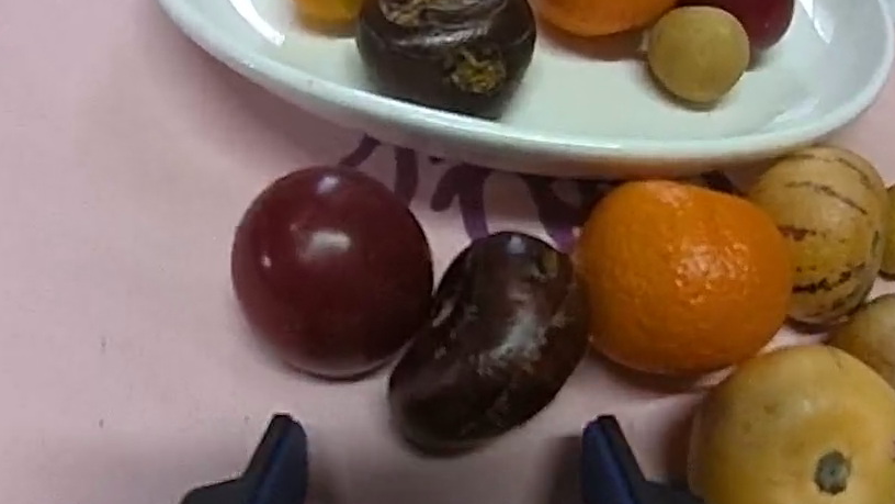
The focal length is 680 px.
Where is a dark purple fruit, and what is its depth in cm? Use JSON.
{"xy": [438, 36], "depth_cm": 15.0}
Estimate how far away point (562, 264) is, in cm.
11.6
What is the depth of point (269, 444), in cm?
10.5
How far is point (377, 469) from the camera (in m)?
0.126
